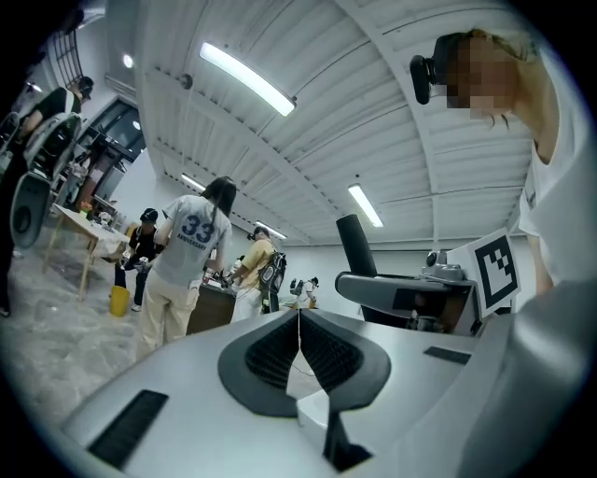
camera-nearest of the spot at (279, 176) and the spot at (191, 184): spot at (279, 176)
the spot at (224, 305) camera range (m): 1.39
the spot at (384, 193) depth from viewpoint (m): 2.15
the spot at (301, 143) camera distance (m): 1.78
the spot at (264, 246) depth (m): 1.45
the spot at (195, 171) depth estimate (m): 2.80
